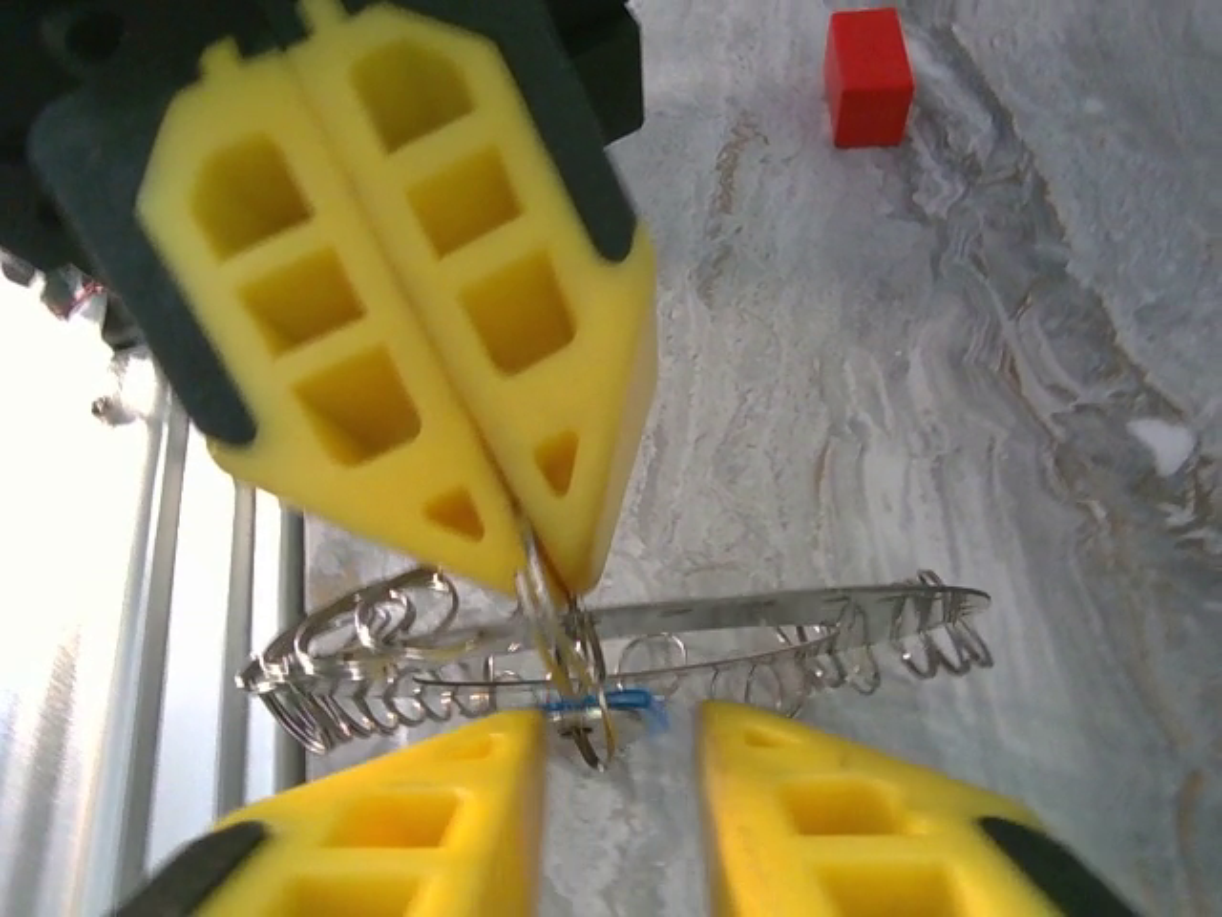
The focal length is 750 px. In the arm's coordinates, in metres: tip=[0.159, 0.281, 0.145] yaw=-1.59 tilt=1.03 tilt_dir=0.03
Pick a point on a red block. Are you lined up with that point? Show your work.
Red block: pixel (867, 71)
Where the gripper would land if it went straight down: (663, 851)
Error right in the picture ≈ 0.103 m
Error up in the picture ≈ 0.288 m
Picture right, in the arm's axes = (cos(yaw), sin(yaw)) = (cos(-1.59), sin(-1.59)) = (-0.019, -1.000)
Picture up, in the arm's axes = (-sin(yaw), cos(yaw)) = (1.000, -0.019)
Move = error right * picture right + error up * picture up = 0.103 * (-0.019, -1.000) + 0.288 * (1.000, -0.019) = (0.286, -0.108) m
New position = tip + move = (0.159, 0.281) + (0.286, -0.108) = (0.445, 0.173) m
Distance to move = sqrt(0.286^2 + (-0.108)^2) = 0.306 m
Lined up (within 0.02 m)? 0.306 >= 0.02, so no
